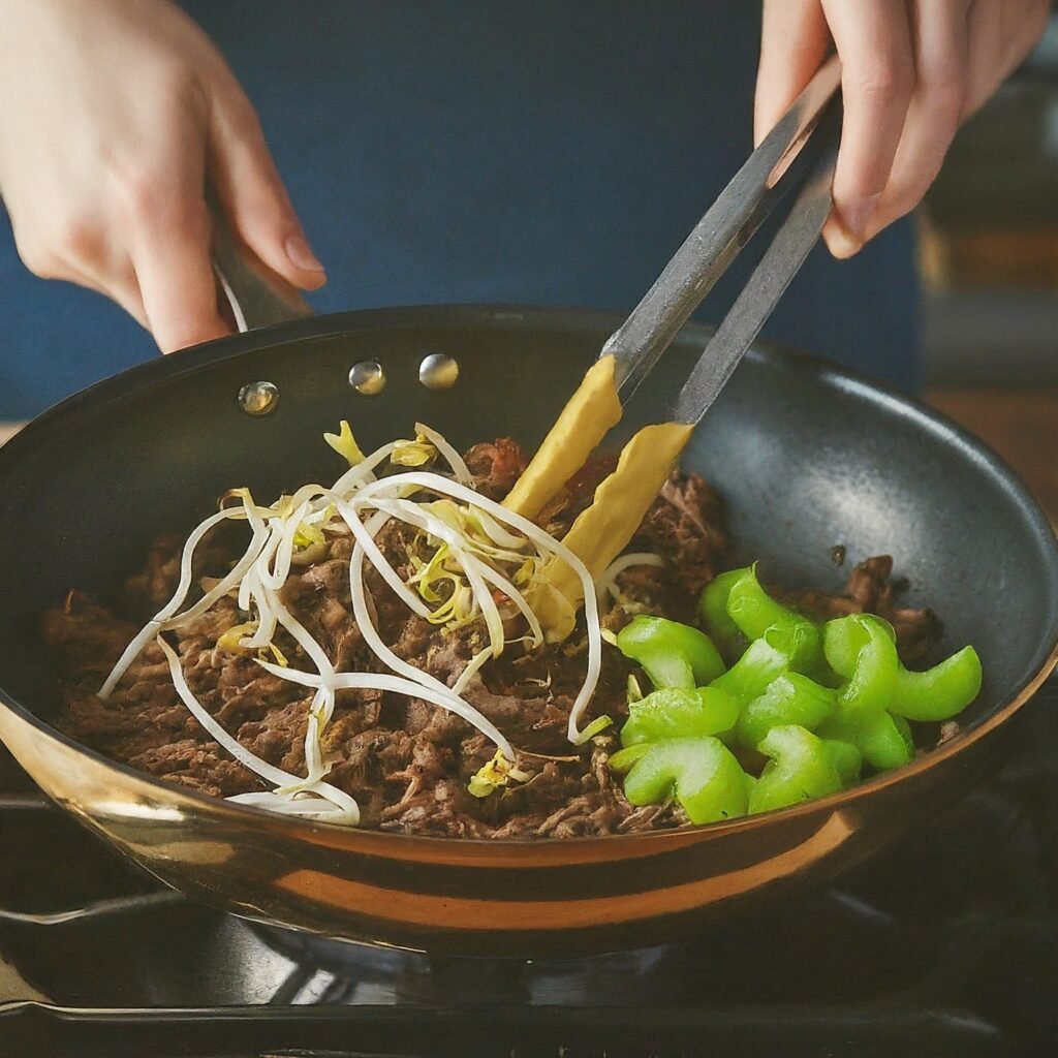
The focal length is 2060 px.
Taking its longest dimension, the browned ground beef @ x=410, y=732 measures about 0.228 m.
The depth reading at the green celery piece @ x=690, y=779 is 0.491 m.
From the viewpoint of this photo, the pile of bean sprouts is 0.574 m away.
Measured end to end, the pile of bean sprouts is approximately 0.153 m.
